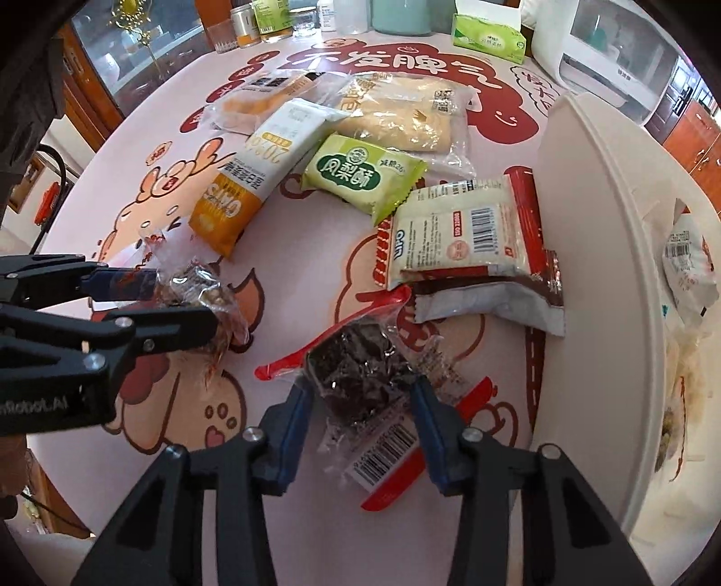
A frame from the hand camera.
- For this image, determine the depth of the spot at pixel <553, 224>. Answer in m. Format: JSON
- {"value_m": 0.132}
- When you look at this picture and think about how far things are from the camera, which would you say is nearer, the spot at pixel <275, 363> or the spot at pixel <159, 331>? Format: JSON
- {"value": "spot at pixel <159, 331>"}
- For the spot at pixel <209, 409> and the spot at pixel <212, 135>, whose distance to the camera is larger? Format: JSON
- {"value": "spot at pixel <212, 135>"}
